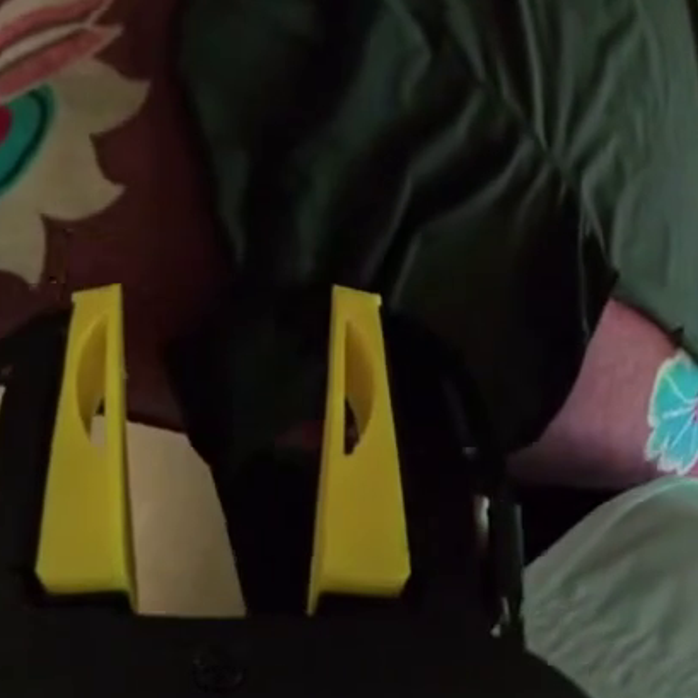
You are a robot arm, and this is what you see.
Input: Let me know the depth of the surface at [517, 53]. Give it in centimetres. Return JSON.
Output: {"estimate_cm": 18.1}
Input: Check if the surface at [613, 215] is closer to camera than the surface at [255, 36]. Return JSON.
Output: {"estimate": false}
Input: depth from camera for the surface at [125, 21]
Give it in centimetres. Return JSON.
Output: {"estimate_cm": 11.9}
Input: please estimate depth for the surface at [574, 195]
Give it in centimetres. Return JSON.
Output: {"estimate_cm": 21.5}
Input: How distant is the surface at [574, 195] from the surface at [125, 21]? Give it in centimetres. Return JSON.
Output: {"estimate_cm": 20.5}
